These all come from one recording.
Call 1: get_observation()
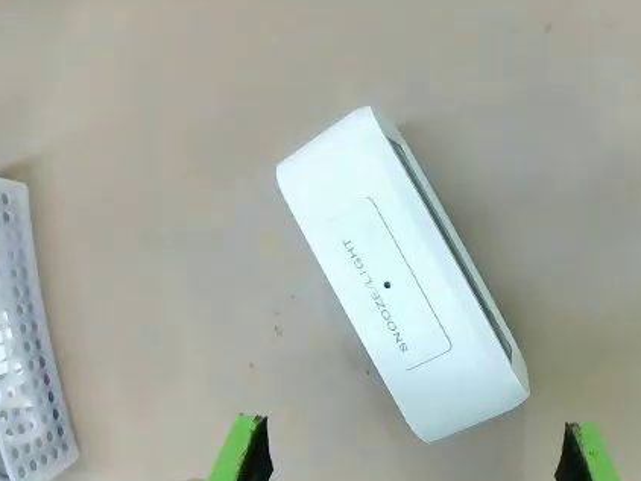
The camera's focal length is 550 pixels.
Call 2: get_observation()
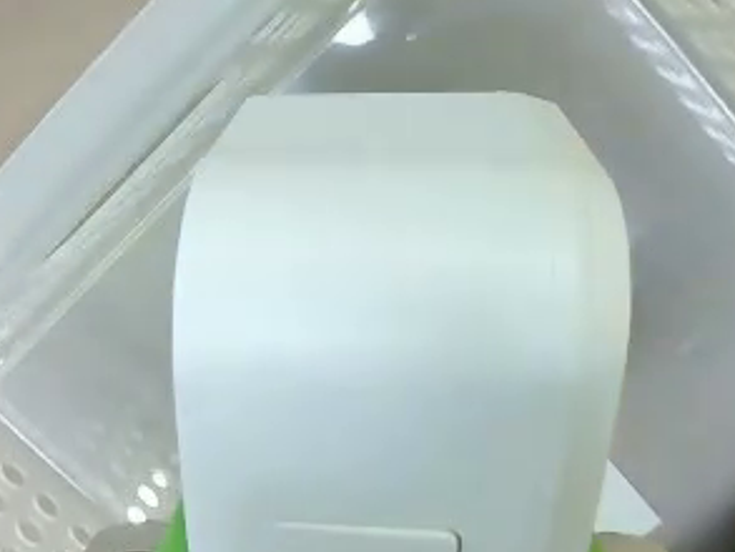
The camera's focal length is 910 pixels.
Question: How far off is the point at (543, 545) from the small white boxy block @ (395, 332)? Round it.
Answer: My estimate is 1 inch.

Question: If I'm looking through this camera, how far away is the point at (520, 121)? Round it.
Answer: 4 inches from the camera.

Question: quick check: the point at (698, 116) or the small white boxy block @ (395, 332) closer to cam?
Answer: That's the small white boxy block @ (395, 332).

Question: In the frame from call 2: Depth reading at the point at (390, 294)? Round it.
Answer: The depth is 3 inches.

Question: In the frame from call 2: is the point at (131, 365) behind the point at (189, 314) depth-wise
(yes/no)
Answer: yes

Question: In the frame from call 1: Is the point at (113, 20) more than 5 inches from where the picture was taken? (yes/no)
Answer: yes

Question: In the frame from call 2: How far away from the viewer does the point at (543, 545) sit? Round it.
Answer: That's 3 inches.

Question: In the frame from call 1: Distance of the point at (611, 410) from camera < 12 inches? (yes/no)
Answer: yes

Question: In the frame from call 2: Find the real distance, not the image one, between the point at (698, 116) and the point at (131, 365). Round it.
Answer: It comes to 6 inches.

